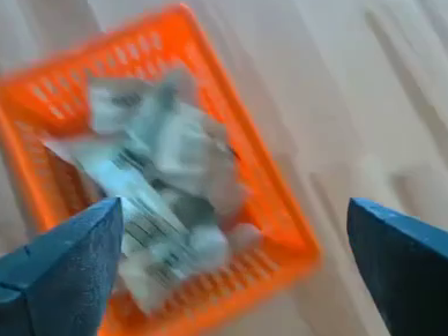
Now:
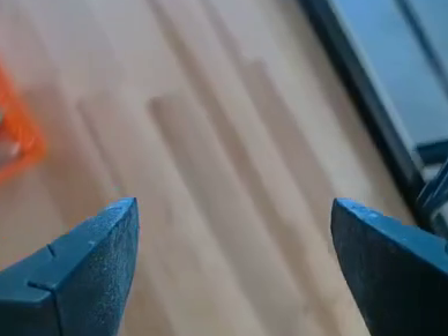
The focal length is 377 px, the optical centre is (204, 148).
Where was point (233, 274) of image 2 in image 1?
out of view
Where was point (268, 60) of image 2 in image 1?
out of view
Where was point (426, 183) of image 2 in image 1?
out of view
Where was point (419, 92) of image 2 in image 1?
out of view
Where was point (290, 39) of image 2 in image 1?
out of view
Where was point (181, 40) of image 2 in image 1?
[427, 102]
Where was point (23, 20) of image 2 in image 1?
[259, 84]
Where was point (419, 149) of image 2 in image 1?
out of view
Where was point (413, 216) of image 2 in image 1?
out of view
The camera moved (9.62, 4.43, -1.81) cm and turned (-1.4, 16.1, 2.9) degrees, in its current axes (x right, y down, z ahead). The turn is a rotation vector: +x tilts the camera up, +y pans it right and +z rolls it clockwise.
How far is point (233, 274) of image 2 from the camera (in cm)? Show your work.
Match in image 1: out of view, so can't triangulate
Estimated depth ≈ 29.4 cm
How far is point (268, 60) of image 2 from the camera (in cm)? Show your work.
Match in image 1: out of view, so can't triangulate
Estimated depth ≈ 34.0 cm
